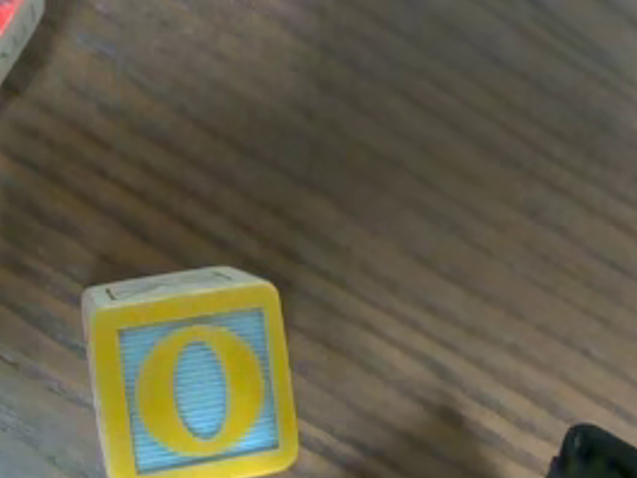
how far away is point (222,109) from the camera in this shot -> Depth: 14.8 cm.
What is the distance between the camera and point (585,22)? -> It's 17.3 cm away.
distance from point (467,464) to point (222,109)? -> My estimate is 8.8 cm.
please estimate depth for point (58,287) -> Its depth is about 13.9 cm.
